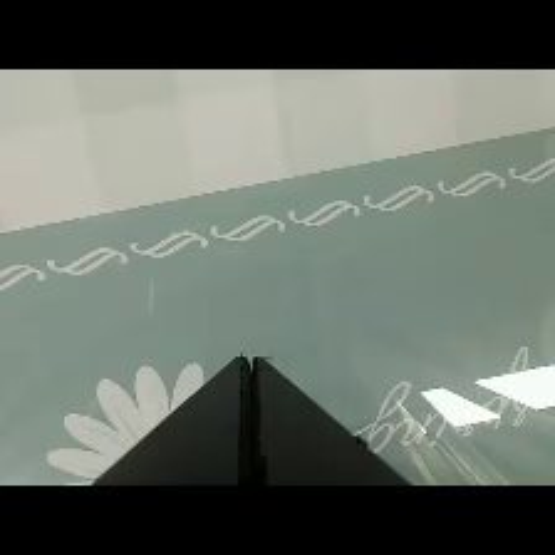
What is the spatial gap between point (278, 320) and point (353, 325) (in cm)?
3.7

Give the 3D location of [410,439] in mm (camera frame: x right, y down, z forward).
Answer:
(79, 80, 310)

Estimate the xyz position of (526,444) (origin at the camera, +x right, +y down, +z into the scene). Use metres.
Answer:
(0.146, 0.086, 0.325)

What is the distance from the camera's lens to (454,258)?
0.286 metres

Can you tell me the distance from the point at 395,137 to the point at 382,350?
10.2cm

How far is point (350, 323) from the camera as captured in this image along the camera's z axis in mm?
286

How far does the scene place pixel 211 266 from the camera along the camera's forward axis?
0.266 meters

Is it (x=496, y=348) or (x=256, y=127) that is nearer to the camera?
(x=256, y=127)

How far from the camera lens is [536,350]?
0.309 m

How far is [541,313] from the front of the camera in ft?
0.996

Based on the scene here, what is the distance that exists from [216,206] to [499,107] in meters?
0.135

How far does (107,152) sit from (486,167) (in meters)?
0.171

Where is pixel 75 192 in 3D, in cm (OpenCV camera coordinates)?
(-7.6, -4.0, 24.7)

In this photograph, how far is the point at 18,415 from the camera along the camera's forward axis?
269 millimetres

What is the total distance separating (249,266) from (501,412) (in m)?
0.161

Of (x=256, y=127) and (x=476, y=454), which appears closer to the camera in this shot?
(x=256, y=127)

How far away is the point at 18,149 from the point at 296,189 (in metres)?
0.116

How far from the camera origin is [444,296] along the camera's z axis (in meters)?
0.291

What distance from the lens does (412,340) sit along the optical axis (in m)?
0.294

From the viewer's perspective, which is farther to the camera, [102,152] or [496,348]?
[496,348]

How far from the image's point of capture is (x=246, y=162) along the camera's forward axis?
256mm
